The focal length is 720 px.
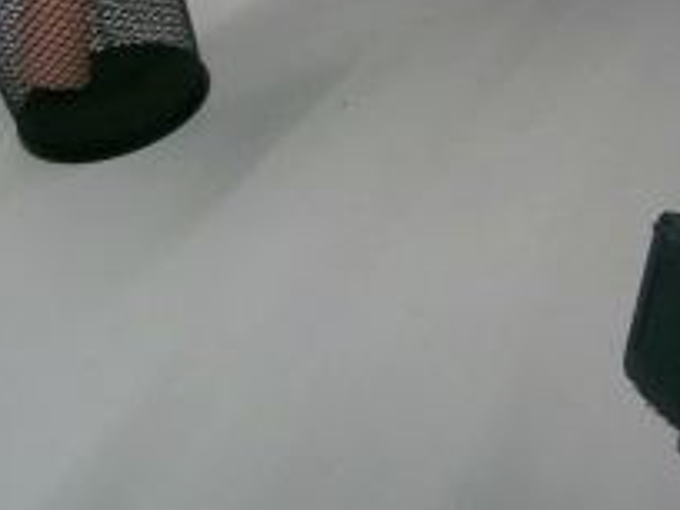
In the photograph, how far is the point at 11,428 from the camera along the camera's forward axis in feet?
0.59

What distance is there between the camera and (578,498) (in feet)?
0.50

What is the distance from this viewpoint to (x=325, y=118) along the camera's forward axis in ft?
0.88

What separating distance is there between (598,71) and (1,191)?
0.732 feet

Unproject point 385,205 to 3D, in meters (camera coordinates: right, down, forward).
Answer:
(0.013, -0.015, 0.228)

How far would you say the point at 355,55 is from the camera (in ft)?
0.99

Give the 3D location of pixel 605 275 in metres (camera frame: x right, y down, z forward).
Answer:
(0.068, 0.005, 0.198)

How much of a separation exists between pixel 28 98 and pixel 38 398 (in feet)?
0.43

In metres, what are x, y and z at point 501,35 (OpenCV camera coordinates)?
(0.063, -0.087, 0.298)

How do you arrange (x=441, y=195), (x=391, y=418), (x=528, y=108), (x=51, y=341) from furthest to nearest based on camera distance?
1. (x=528, y=108)
2. (x=441, y=195)
3. (x=51, y=341)
4. (x=391, y=418)

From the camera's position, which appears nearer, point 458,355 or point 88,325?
point 458,355

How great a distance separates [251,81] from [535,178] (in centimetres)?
12.7

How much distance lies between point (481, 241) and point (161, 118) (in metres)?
0.13

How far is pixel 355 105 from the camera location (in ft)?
0.90

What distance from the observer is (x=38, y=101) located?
0.26m

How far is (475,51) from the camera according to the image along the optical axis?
292 mm

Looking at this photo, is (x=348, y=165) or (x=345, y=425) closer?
(x=345, y=425)

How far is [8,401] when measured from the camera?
0.19m

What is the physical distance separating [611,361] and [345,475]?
6.8cm

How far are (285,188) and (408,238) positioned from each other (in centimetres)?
4.9

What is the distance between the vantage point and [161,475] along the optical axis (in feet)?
0.54

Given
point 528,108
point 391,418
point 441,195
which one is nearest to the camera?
point 391,418

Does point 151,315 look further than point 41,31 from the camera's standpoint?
No
